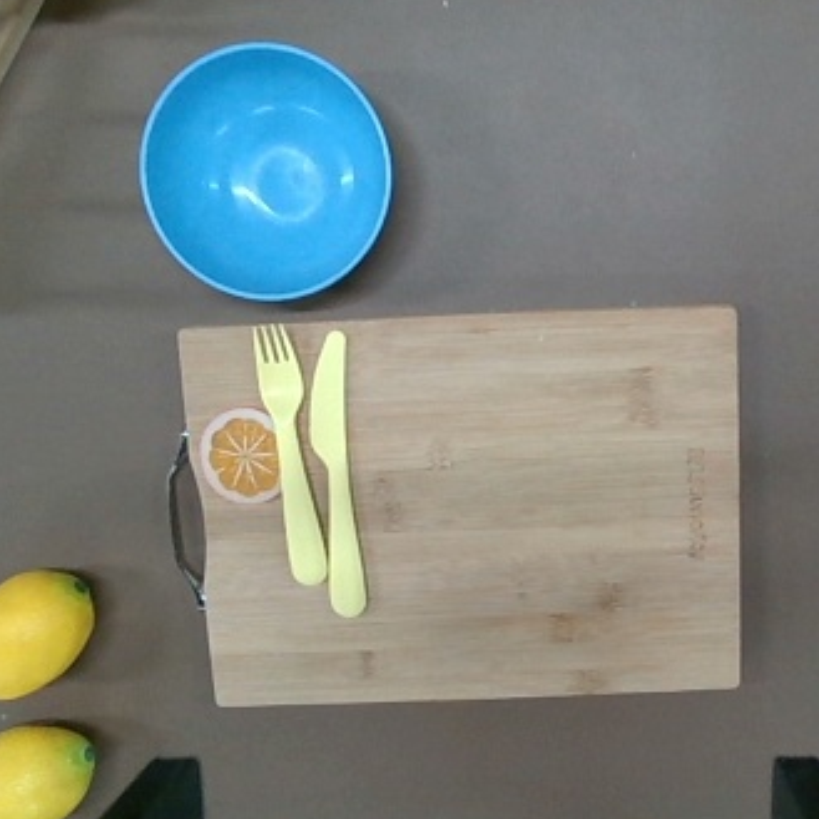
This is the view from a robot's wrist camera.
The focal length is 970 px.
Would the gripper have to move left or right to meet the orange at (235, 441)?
Left.
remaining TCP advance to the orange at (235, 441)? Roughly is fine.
About 41 centimeters.
